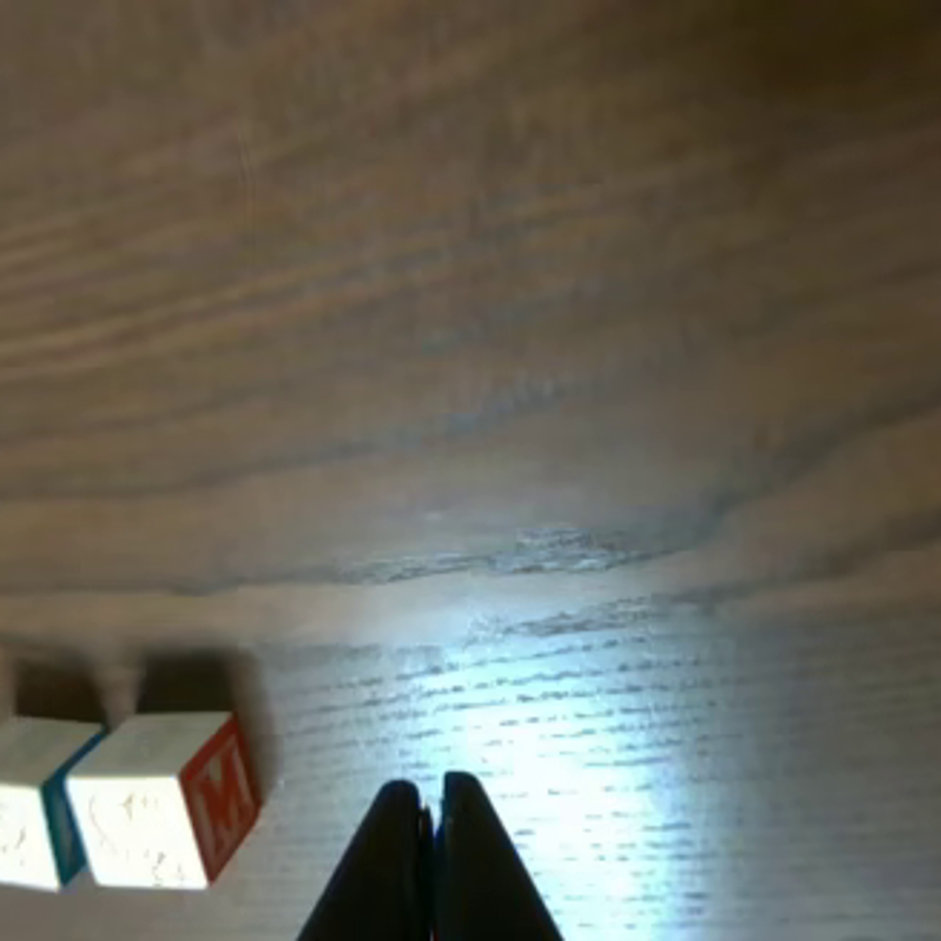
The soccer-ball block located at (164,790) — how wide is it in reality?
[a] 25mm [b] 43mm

b

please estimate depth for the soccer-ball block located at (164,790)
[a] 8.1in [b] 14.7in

a

